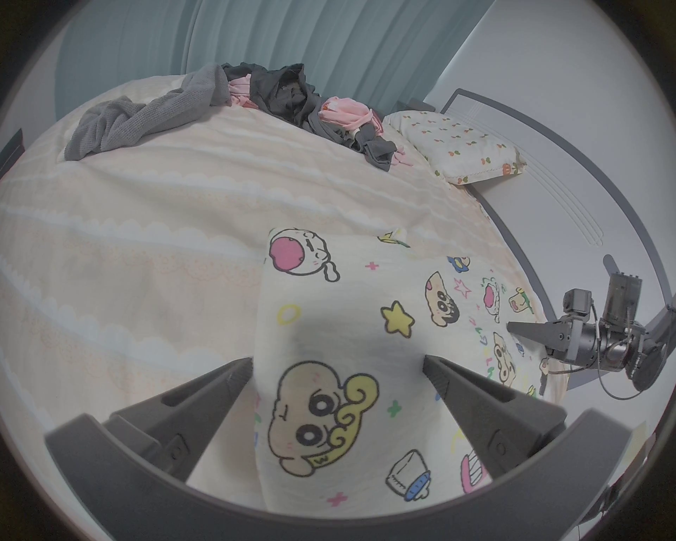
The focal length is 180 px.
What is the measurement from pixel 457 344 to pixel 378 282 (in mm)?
68

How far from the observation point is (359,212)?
0.202 m

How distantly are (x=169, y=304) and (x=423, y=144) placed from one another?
2.737ft

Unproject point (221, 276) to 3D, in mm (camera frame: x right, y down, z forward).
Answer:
(-76, 4, 107)

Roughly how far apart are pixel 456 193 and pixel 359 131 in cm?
41.2

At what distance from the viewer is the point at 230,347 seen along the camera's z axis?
9.0 cm

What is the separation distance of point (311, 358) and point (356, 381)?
2.1 cm

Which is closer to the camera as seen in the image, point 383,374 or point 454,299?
point 383,374

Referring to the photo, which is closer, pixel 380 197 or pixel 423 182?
pixel 380 197

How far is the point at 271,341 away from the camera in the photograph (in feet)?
0.249

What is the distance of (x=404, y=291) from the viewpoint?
10.5cm

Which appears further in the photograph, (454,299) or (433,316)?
(454,299)

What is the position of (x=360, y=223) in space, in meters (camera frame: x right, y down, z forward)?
(0.026, -0.050, 0.192)

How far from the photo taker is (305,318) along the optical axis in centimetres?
7.9

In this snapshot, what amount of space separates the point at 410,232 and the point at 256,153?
22.3cm

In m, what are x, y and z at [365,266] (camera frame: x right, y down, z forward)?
(0.017, -0.002, 0.104)

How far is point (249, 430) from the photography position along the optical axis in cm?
6.7

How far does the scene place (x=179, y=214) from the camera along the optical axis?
11.4cm

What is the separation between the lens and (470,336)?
0.354 feet

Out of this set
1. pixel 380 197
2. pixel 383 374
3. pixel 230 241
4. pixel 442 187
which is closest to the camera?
pixel 383 374

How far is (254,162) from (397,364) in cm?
24.0

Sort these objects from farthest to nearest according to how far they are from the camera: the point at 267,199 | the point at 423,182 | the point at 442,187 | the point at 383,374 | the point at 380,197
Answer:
1. the point at 442,187
2. the point at 423,182
3. the point at 380,197
4. the point at 267,199
5. the point at 383,374

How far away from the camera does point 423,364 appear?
0.082 metres
